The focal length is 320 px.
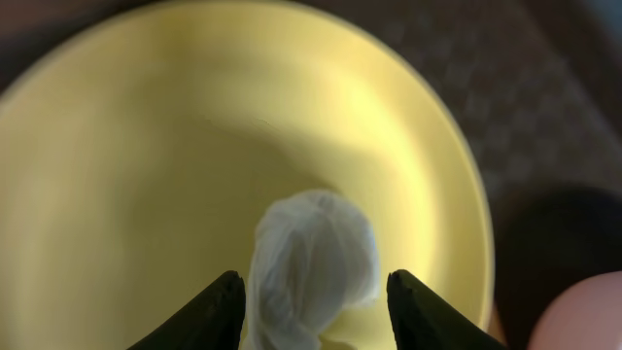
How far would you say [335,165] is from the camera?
0.135 metres

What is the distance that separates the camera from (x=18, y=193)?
11.2cm

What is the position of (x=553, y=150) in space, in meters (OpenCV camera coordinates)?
(0.116, -0.012, 0.151)

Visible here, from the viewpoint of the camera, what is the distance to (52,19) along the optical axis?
0.139 metres

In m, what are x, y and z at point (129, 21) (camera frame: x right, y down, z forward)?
(-0.070, -0.059, 0.120)

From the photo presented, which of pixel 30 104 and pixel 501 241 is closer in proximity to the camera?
pixel 30 104

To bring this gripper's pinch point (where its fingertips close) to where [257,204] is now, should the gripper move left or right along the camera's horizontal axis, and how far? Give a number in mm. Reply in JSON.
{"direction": "left", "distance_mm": 22}

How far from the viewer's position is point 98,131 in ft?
0.408

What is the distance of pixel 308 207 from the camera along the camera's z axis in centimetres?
10.8

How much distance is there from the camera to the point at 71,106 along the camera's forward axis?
0.118 metres

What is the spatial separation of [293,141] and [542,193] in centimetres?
11.8

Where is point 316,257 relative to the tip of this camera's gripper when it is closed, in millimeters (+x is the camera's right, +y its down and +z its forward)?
(2, -8, 5)

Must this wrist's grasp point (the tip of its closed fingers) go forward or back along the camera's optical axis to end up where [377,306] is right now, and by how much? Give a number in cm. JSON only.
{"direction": "forward", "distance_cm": 2.8}

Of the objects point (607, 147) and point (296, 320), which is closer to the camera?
point (296, 320)

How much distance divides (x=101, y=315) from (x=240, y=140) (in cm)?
8.4

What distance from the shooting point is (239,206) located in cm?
13.0

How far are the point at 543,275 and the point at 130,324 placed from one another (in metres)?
0.172

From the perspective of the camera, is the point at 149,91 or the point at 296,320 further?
the point at 149,91

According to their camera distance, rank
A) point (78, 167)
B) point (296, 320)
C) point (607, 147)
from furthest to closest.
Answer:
point (607, 147), point (78, 167), point (296, 320)

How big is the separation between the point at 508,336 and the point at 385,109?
0.108 metres

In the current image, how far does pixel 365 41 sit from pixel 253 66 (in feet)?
0.160

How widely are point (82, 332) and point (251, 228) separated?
0.070 meters

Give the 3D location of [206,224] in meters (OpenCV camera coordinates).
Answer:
(-0.043, 0.020, 0.127)

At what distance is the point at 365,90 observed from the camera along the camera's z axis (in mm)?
132

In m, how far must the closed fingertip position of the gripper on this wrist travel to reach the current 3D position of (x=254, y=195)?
0.050

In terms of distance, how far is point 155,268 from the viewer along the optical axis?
122 millimetres

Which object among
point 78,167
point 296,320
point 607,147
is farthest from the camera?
point 607,147
